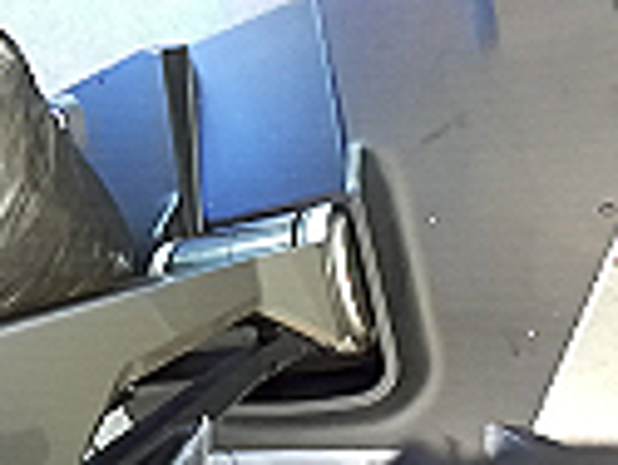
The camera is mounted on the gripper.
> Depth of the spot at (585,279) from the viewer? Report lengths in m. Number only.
0.346
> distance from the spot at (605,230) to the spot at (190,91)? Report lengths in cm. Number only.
43.0
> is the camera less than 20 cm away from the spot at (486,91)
No.
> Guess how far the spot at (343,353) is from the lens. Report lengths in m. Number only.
0.373
